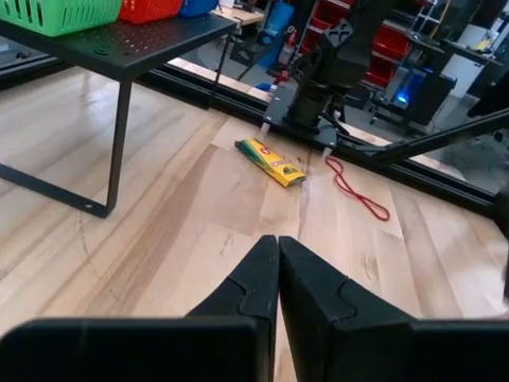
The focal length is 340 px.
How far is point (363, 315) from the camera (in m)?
0.059
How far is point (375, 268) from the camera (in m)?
0.365
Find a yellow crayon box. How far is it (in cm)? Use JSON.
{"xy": [267, 159], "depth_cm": 45.3}
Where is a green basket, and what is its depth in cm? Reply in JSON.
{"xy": [55, 17], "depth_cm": 21.2}
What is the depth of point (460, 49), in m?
3.224
